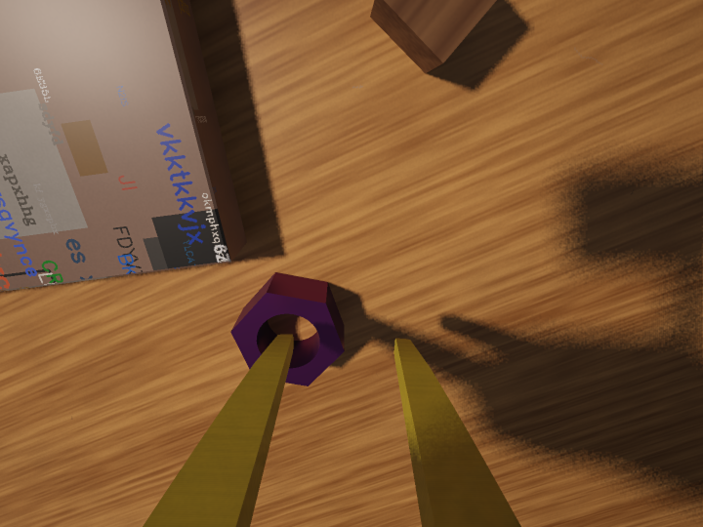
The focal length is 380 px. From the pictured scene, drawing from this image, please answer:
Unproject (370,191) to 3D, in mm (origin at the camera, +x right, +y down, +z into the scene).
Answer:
(7, -28, 148)

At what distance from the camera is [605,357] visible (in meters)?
0.177

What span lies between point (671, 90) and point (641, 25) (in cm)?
2.6

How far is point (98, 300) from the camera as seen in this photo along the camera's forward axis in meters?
0.162

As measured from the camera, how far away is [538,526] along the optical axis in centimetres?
21.7

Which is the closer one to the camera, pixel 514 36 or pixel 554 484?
pixel 514 36

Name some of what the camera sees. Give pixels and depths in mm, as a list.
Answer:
- nut [297, 302]: 141 mm
- block [429, 25]: 106 mm

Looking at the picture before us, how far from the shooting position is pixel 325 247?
0.511 ft

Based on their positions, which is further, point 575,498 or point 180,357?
point 575,498

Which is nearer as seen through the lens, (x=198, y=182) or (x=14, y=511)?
(x=198, y=182)

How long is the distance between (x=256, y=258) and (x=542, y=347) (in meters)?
0.135

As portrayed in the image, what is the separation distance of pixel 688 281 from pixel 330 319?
156 millimetres

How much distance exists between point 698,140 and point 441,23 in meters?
0.114

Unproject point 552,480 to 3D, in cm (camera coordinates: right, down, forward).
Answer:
(10.8, 11.7, 20.5)

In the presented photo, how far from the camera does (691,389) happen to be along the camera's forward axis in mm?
185

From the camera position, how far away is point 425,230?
0.505 ft

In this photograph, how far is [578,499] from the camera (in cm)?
21.0

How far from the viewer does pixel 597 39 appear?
0.131m
